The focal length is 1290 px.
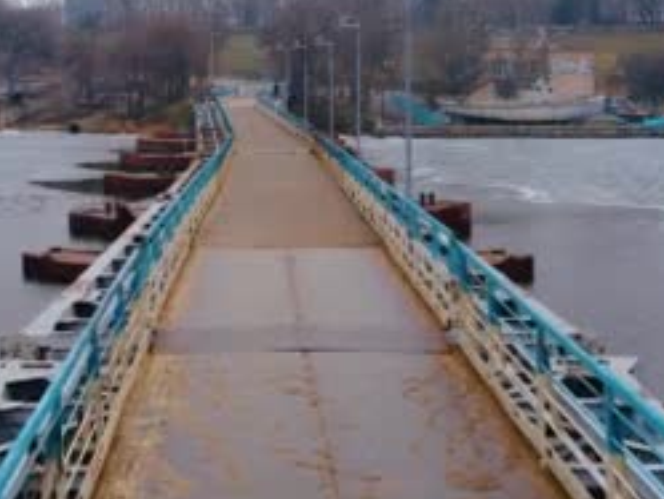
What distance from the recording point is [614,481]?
23.6ft

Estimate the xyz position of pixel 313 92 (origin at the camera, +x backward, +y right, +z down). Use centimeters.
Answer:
(-7777, -114, -952)

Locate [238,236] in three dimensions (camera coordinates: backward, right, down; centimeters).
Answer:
(-2112, -154, -22)

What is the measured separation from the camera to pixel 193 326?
13217 mm

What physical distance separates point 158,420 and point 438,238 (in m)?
5.90

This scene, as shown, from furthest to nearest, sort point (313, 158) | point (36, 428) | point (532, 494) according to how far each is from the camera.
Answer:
point (313, 158)
point (532, 494)
point (36, 428)

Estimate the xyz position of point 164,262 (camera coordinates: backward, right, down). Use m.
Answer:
(-15.39, -2.02, 0.16)

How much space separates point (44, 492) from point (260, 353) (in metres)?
5.09

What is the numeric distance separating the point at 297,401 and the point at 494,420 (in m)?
1.54

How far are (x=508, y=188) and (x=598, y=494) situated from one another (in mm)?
47611

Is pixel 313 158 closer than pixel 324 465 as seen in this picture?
No

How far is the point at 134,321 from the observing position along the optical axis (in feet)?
37.8

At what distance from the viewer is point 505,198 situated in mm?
50321

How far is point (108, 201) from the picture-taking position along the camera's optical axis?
132 ft

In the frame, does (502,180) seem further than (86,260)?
Yes

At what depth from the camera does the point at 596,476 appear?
767 cm

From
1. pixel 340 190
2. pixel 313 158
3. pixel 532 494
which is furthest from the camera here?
pixel 313 158

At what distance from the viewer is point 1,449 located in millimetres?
7998

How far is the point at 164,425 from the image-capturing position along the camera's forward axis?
30.7 ft

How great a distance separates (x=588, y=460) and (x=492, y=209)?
127 ft

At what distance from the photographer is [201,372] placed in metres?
11.1

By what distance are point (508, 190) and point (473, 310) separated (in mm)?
42656

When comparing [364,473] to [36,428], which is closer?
[36,428]
